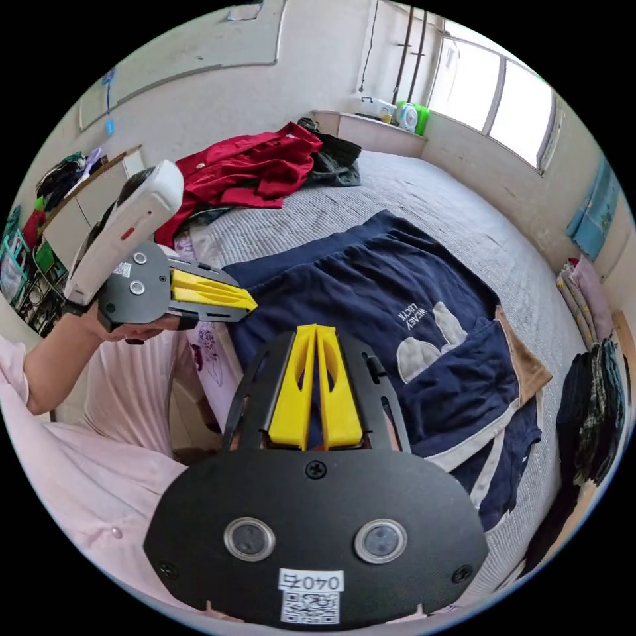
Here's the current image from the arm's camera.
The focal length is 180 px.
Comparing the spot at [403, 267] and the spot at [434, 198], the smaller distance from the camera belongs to the spot at [403, 267].
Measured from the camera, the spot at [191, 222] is 13.3 inches away.
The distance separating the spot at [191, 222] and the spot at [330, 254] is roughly 13.7 inches.
